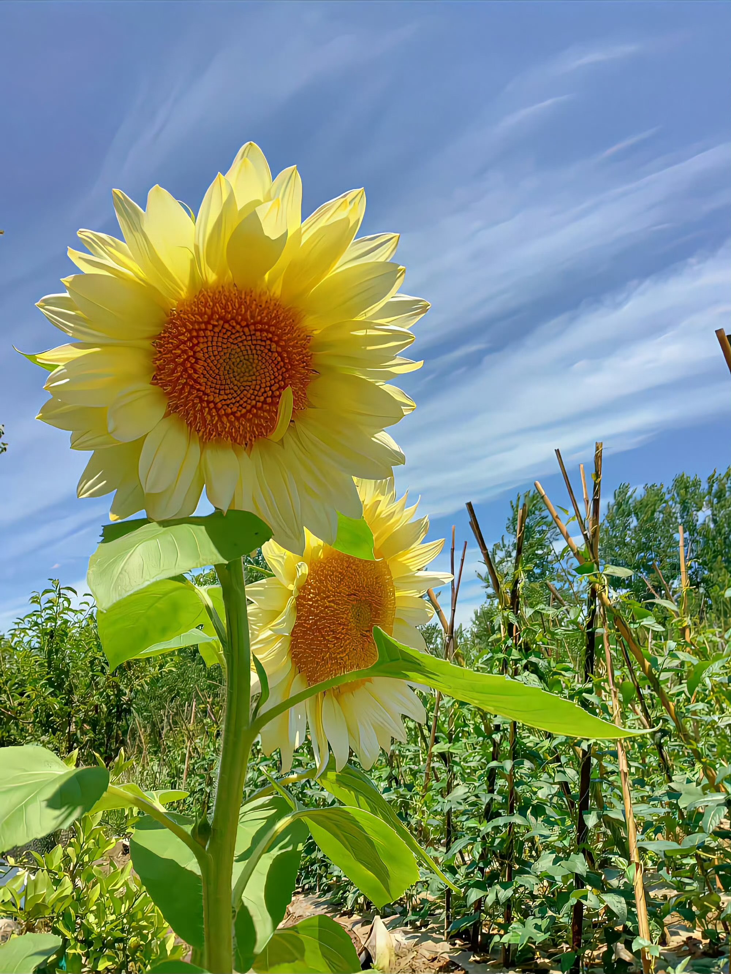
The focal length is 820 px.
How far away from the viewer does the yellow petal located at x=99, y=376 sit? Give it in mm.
375mm.

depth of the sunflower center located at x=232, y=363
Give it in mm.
It's roughly 402mm from the lens.

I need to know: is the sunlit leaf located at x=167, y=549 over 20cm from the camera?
Yes

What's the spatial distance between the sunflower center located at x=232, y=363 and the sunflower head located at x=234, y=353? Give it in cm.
That's roughly 0.5cm.

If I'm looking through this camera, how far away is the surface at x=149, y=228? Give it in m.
About 0.377m.

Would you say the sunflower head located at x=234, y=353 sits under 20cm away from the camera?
No

